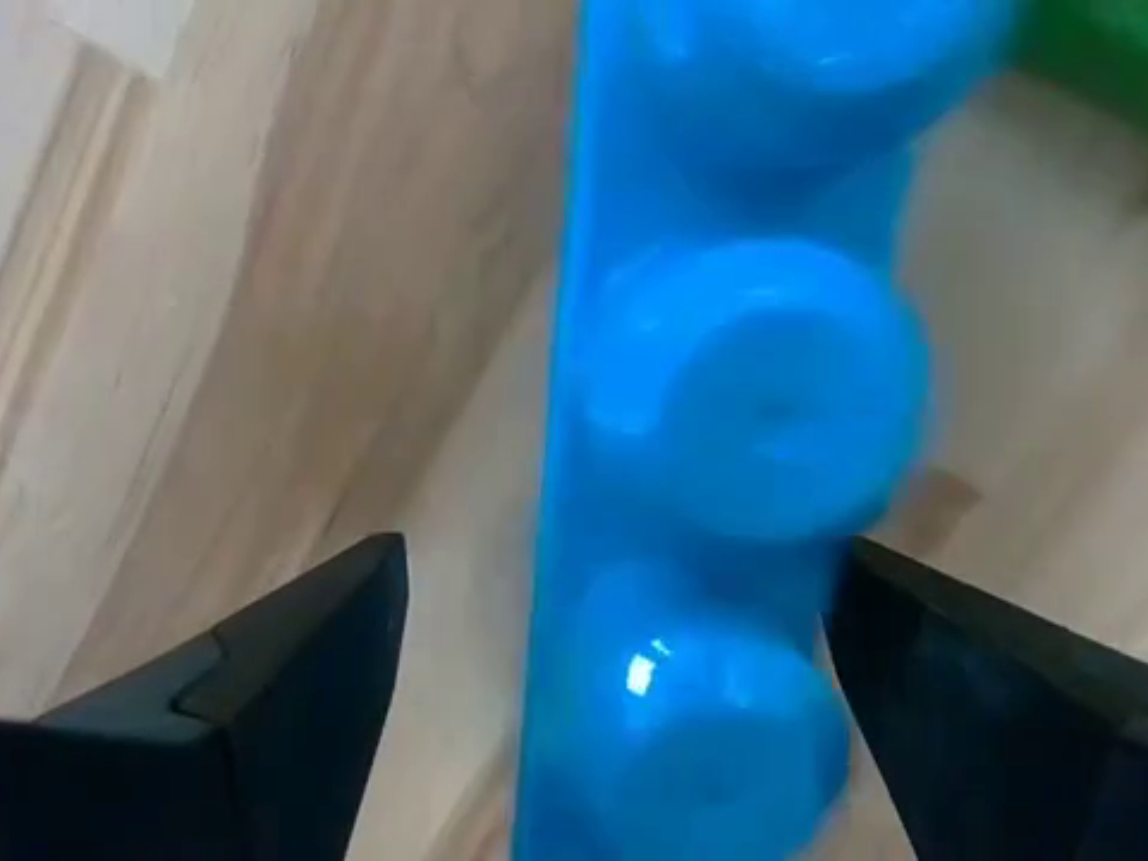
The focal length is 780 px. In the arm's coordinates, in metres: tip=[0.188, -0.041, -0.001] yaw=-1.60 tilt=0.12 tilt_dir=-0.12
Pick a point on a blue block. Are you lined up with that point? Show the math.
Blue block: at (737, 431)
Spot straight below the gripper: (622, 572)
Offset right in the picture ≈ 0.008 m
Offset up in the picture ≈ 0.027 m
Picture right, in the arm's axes = (cos(yaw), sin(yaw)) = (cos(-1.60), sin(-1.60)) = (-0.029, -1.000)
Picture up, in the arm's axes = (-sin(yaw), cos(yaw)) = (1.000, -0.029)
Move = offset right * picture right + offset up * picture up = 0.008 * (-0.029, -1.000) + 0.027 * (1.000, -0.029) = (0.027, -0.009) m
Target = tip + move = (0.188, -0.041) + (0.027, -0.009) = (0.215, -0.050) m
Distance to move = sqrt(0.027^2 + (-0.009)^2) = 0.028 m
Lined up (within 0.02 m)? 0.028 >= 0.02, so no
